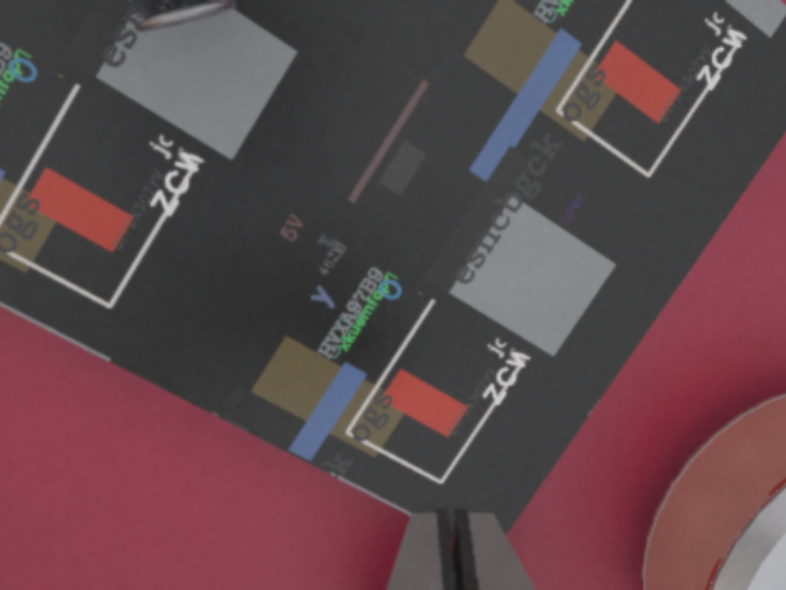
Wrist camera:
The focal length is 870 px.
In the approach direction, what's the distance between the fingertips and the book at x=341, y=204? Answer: Approx. 47mm
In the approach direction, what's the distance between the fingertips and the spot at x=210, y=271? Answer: Approx. 41mm
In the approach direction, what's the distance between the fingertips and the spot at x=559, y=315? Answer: Approx. 50mm
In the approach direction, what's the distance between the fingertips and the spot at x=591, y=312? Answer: Approx. 51mm
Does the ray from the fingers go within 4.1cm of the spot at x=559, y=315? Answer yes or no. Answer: Yes
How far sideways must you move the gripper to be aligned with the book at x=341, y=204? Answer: 18mm to the left
